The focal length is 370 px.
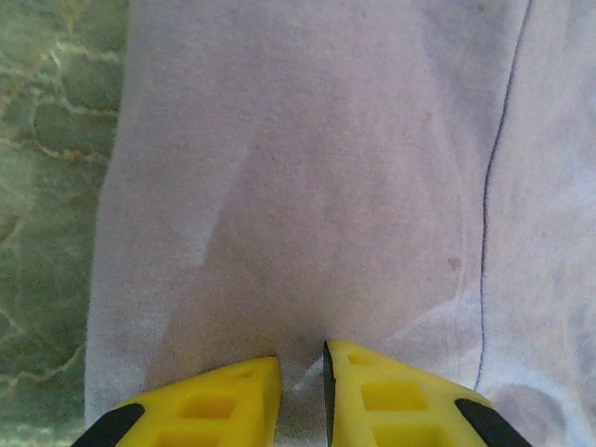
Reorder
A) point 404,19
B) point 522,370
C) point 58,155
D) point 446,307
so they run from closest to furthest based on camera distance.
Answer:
point 58,155
point 404,19
point 446,307
point 522,370

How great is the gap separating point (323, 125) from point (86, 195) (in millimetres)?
50

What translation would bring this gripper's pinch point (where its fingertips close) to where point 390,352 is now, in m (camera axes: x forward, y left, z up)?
(0.007, -0.025, 0.000)

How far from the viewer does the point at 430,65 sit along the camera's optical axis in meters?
0.092

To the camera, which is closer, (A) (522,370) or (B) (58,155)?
(B) (58,155)

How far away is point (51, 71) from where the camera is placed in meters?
0.060

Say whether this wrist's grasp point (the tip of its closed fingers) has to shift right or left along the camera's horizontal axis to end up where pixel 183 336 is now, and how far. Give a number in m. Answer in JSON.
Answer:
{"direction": "left", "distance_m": 0.024}

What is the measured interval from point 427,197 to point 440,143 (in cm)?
1.5

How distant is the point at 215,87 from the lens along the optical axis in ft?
0.235

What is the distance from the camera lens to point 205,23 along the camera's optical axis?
0.068 m

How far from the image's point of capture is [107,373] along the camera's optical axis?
7.4 cm

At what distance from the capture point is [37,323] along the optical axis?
6.9 cm

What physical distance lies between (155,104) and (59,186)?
0.023 metres

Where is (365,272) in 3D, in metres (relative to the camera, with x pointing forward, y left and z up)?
(0.093, -0.018, -0.012)

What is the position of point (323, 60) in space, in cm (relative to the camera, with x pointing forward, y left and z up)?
(8.0, -0.7, 3.6)

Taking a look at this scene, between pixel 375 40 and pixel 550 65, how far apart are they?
0.205 feet

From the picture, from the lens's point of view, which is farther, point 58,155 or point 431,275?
point 431,275

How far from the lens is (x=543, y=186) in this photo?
11.6 cm

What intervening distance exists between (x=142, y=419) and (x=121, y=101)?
0.055 metres

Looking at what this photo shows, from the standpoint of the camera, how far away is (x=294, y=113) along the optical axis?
0.262 feet

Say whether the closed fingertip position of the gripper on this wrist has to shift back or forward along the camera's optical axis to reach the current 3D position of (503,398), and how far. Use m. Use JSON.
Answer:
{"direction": "forward", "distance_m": 0.037}

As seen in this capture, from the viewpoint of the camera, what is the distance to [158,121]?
0.069 meters

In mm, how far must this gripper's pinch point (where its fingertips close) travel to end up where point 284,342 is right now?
10

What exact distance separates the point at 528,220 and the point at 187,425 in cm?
11.4

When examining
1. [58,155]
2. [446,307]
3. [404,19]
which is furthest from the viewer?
[446,307]

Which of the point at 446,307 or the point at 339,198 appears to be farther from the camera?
the point at 446,307

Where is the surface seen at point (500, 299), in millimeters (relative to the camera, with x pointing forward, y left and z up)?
(117, -67, -24)
